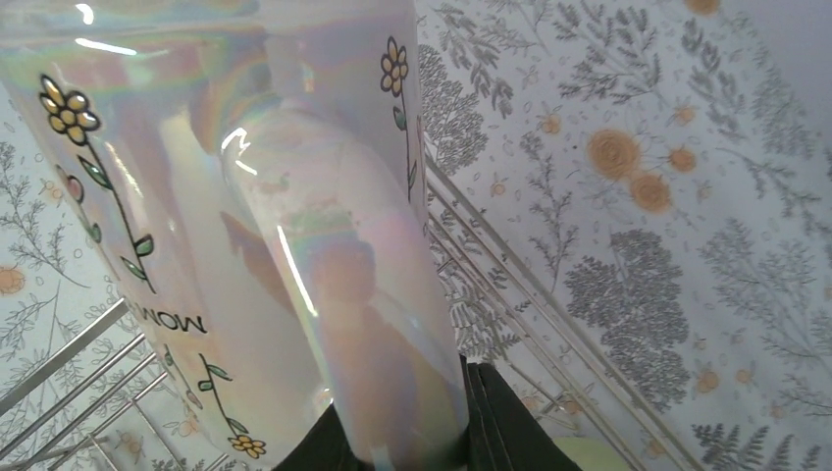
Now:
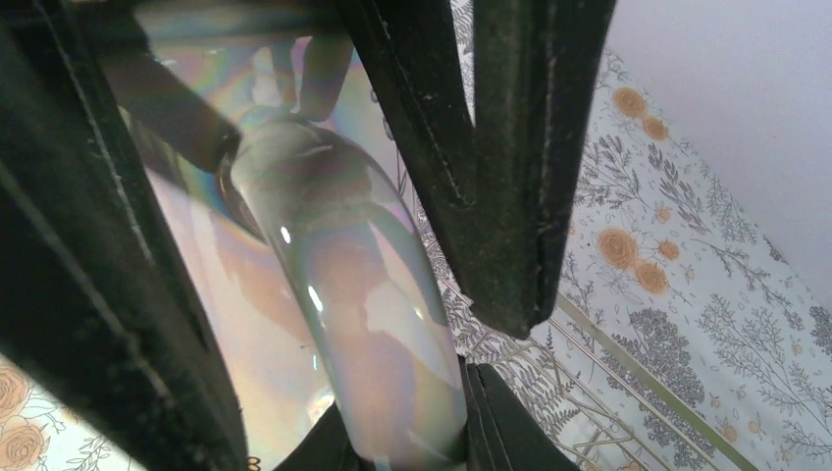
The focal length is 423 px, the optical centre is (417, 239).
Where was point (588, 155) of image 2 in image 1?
[596, 34]
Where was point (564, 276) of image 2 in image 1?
[536, 183]
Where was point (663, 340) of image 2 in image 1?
[649, 269]
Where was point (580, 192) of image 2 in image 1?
[576, 82]
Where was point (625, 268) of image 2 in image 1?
[618, 179]
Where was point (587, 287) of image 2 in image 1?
[563, 198]
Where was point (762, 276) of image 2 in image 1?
[808, 200]
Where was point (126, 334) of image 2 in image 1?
out of view
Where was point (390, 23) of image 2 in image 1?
moved
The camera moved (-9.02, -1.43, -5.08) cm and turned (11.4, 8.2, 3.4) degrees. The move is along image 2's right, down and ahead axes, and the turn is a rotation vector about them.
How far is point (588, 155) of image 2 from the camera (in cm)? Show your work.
Same point in image 1: (596, 34)
Lens distortion: small
Corrected for the turn = (596, 34) rotated by (-11.4, -8.2, -3.4) degrees = (510, 129)
Parallax in x = 510 - 588 = -78 px
Pixels from centre = 510 - 417 = 93 px
Depth = (focal length * move right - pixels from centre * move ahead) / parallax = (423 * (-9.02) - 93 * (-5.08)) / (-78) = (-3815.46 - (-472.44)) / (-78) = -3343.02 / (-78) = 42.9 cm
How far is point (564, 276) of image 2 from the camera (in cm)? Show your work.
Same point in image 1: (536, 183)
Lens distortion: small
Corrected for the turn = (536, 183) rotated by (-11.4, -8.2, -3.4) degrees = (471, 263)
Parallax in x = 471 - 564 = -93 px
Pixels from centre = 471 - 417 = 54 px
Depth = (focal length * move right - pixels from centre * move ahead) / parallax = (423 * (-9.02) - 54 * (-5.08)) / (-93) = (-3815.46 - (-274.32)) / (-93) = -3541.14 / (-93) = 38.1 cm
